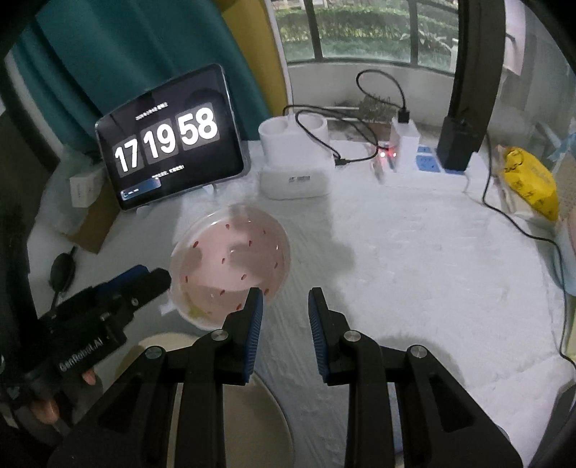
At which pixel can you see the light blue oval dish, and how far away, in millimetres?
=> I can't find the light blue oval dish in this picture.
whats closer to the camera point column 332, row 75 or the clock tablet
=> The clock tablet.
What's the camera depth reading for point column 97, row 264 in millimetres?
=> Around 290 millimeters.
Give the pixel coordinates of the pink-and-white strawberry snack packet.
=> I don't see any pink-and-white strawberry snack packet in this image.
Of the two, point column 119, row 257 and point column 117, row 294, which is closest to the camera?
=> Point column 117, row 294.
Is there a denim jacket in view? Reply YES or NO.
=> NO.
